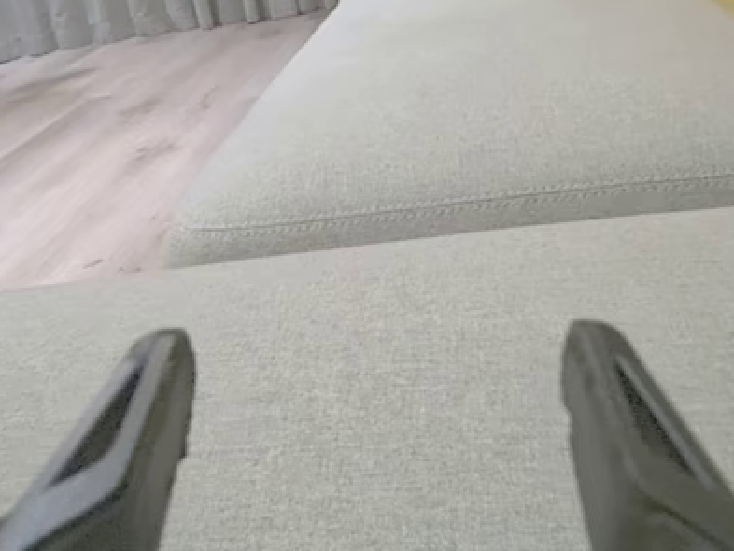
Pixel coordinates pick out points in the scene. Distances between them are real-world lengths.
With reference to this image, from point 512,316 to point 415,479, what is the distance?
0.114 meters

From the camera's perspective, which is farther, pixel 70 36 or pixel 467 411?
pixel 70 36

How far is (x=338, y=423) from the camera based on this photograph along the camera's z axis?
1.068ft

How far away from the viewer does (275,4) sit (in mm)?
3730

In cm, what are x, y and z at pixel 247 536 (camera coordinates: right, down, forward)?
(-3.6, 8.0, 28.0)

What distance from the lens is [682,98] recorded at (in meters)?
0.718

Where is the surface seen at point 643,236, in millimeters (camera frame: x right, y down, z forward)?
(137, -20, 459)

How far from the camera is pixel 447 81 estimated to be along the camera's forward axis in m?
0.833

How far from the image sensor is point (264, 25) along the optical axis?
3.594 meters

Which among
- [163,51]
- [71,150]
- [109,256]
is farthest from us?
[163,51]

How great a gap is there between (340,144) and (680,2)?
535 millimetres

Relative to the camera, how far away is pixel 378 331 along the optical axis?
388mm

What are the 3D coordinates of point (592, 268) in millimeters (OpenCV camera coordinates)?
(104, -3, 423)

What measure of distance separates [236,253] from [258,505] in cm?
41.0

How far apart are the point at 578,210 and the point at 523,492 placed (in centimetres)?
40.4

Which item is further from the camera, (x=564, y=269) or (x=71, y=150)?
(x=71, y=150)

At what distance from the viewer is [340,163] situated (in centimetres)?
72.0

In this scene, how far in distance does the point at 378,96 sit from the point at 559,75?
6.28 inches

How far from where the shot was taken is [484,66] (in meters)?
0.848

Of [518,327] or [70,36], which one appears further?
[70,36]

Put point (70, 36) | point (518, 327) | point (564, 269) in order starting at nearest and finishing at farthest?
point (518, 327) < point (564, 269) < point (70, 36)

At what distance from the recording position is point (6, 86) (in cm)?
324.6

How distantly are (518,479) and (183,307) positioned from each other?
0.722 feet
